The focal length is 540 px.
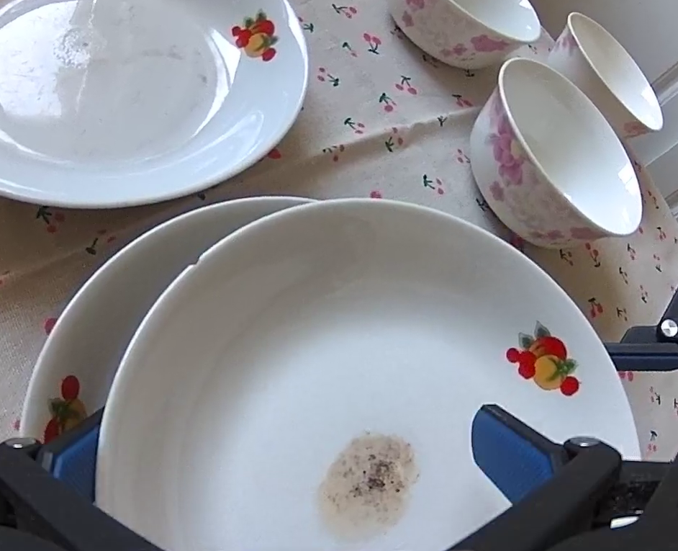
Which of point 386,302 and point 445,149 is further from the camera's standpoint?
point 445,149

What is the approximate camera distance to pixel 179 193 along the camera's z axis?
166mm

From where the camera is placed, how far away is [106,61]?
0.687ft

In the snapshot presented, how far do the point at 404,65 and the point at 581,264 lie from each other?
0.16 metres

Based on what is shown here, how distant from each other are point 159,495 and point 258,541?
3.3 cm

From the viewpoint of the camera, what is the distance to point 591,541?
6.1 centimetres

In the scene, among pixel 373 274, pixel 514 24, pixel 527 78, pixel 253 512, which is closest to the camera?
pixel 253 512

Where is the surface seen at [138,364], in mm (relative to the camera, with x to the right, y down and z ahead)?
(-48, 21, 121)

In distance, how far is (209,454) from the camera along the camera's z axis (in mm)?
139

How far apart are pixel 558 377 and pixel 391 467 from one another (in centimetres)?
7.3

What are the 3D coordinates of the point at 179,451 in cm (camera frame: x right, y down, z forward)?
(-4.2, 4.6, 13.2)

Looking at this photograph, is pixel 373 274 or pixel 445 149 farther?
pixel 445 149

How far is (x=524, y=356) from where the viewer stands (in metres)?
0.19

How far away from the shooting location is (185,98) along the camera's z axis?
0.22m

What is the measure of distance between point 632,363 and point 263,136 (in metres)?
0.17

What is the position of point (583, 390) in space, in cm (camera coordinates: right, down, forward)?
(9.1, 4.2, 18.2)

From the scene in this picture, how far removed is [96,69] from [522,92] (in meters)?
0.22

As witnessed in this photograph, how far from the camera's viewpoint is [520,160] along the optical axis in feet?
0.78

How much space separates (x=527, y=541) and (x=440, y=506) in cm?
10.9

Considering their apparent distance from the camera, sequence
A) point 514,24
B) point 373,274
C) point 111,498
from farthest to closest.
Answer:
point 514,24, point 373,274, point 111,498

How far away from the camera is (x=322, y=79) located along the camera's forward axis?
0.27 m

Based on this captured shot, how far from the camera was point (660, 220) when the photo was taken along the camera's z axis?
400 millimetres

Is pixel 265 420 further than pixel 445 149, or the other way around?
pixel 445 149
